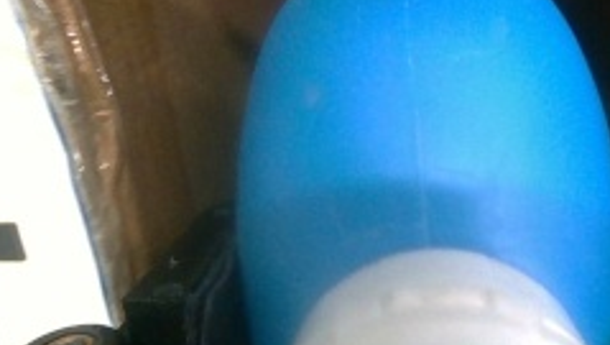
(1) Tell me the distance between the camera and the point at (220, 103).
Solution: Roughly 12.0cm from the viewpoint.
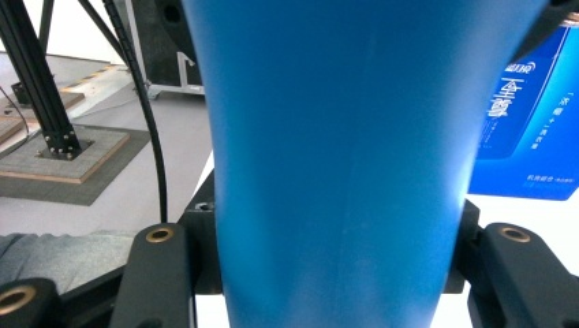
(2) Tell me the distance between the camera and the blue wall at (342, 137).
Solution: Roughly 4.6cm from the viewpoint.
